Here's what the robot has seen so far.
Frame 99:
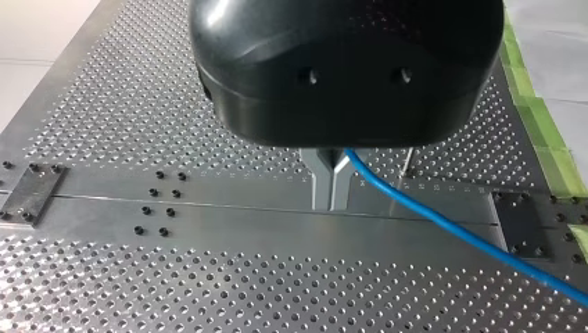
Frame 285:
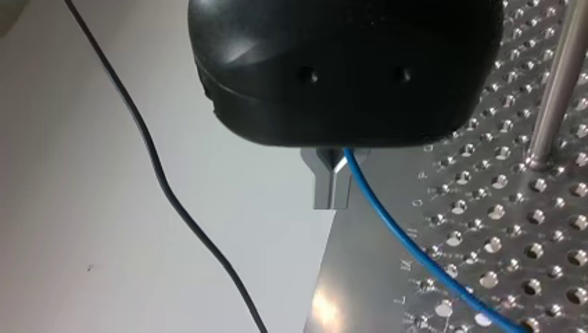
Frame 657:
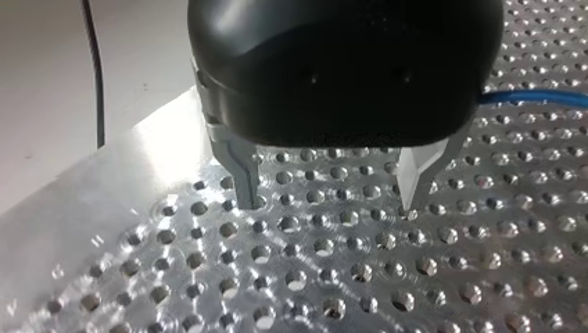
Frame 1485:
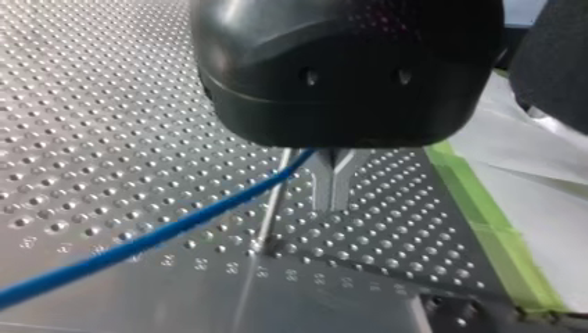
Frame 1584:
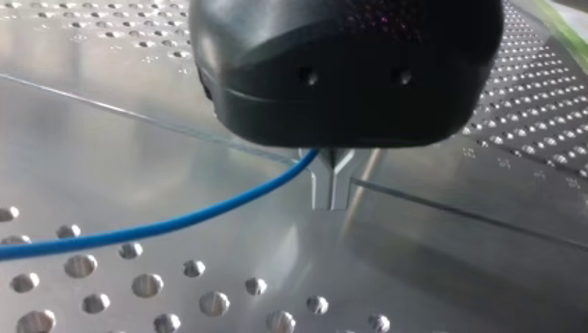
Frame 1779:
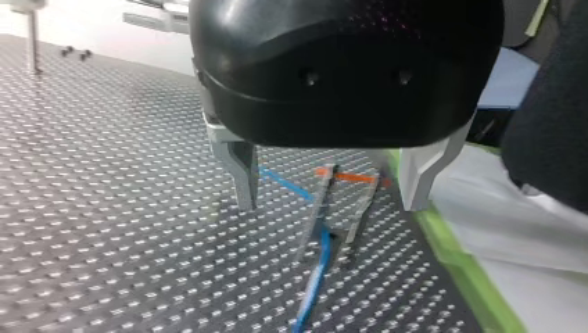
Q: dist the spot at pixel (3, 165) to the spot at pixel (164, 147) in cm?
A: 17.0 centimetres.
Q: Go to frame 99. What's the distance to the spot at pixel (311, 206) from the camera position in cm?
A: 54.9 centimetres.
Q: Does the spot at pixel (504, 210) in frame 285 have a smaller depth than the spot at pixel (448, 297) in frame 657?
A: No.
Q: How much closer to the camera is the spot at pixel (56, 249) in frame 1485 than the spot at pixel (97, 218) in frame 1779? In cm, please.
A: 13.1 centimetres.
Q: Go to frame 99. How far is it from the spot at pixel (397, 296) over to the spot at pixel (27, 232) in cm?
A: 44.7 centimetres.
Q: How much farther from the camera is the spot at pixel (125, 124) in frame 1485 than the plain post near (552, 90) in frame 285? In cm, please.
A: 17.5 centimetres.
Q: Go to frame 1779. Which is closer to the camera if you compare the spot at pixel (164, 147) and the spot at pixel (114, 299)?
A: The spot at pixel (114, 299).
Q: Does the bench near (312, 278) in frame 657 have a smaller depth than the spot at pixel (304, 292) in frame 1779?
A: Yes.
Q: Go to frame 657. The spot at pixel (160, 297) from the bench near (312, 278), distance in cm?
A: 6.5 centimetres.
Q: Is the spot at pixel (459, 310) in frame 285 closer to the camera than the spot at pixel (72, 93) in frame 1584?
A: No.
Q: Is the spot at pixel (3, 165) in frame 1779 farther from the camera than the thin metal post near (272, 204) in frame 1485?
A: Yes.
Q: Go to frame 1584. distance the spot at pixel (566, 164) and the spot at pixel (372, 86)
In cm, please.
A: 22.0 centimetres.
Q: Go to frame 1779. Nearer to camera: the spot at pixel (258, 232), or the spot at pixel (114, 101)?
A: The spot at pixel (258, 232).
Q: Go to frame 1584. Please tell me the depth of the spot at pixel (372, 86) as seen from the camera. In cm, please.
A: 8.0 centimetres.
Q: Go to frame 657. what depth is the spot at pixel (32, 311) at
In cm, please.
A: 17.4 centimetres.
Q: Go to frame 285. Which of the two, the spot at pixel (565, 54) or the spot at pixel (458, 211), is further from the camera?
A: The spot at pixel (458, 211).
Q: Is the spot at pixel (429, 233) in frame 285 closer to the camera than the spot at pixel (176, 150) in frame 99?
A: Yes.
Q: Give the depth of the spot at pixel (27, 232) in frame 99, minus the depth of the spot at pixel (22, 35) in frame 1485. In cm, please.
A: 6.7 centimetres.
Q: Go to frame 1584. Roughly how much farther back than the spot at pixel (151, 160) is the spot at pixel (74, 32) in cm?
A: 6.6 centimetres.
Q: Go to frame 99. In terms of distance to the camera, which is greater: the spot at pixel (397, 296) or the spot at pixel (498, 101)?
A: The spot at pixel (498, 101).
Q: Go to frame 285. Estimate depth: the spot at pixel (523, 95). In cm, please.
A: 27.2 centimetres.
